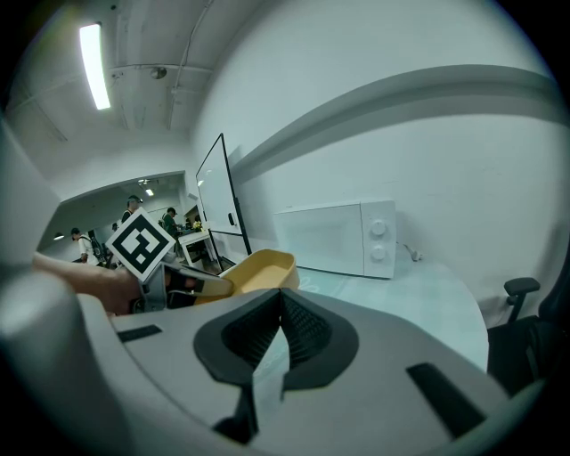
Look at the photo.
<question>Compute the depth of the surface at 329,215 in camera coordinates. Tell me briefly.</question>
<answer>16 in.</answer>
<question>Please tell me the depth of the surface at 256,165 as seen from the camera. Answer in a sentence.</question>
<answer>The depth is 46 in.</answer>
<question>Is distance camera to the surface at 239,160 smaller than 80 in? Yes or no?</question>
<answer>yes</answer>
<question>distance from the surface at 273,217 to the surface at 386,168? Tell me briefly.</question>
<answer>approx 23 in</answer>
